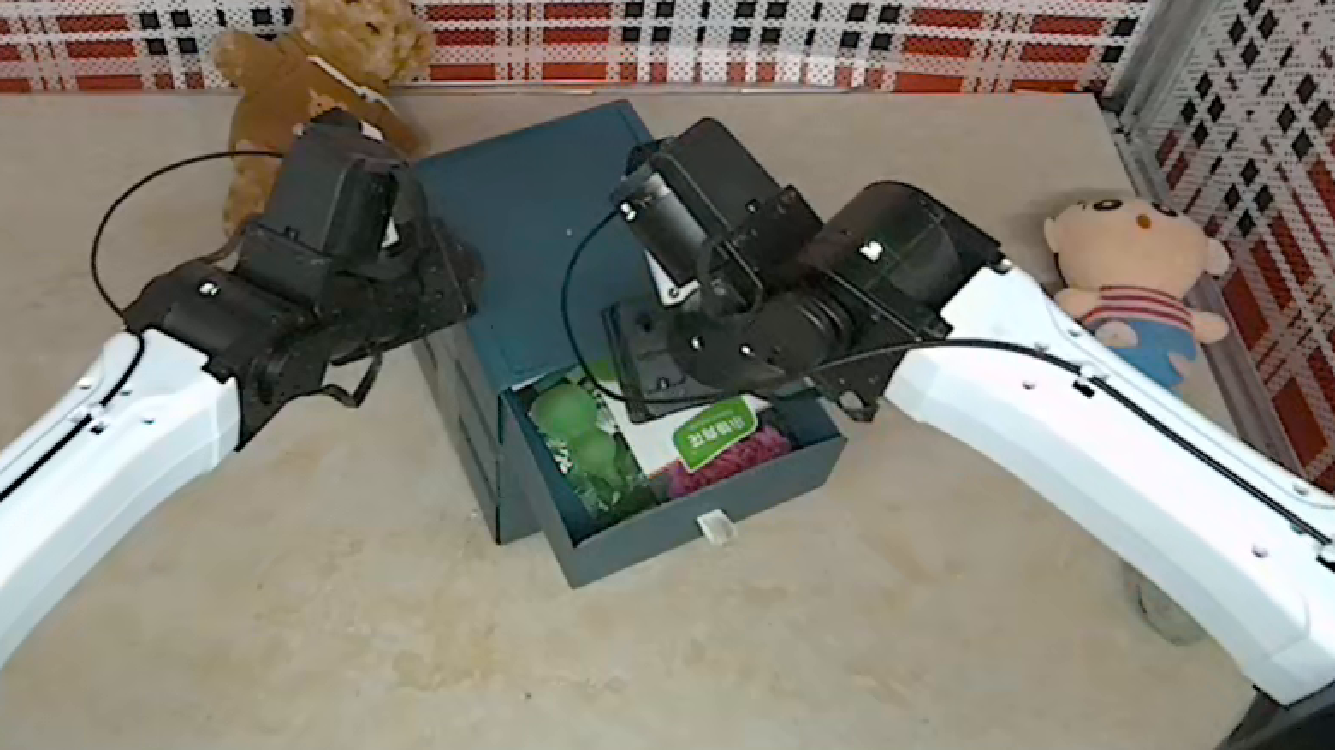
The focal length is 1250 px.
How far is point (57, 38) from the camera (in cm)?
124.1
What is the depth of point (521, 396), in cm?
83.0
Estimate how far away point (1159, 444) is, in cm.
46.6
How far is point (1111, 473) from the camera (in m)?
0.460
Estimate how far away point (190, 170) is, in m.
0.711
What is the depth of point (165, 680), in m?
0.893
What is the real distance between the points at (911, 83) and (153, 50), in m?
0.767
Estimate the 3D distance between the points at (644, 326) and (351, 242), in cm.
16.6
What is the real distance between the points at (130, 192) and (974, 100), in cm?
90.1
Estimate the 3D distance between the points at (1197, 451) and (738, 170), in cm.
21.6
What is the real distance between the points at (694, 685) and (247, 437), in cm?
45.8
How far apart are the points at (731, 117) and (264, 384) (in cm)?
77.5
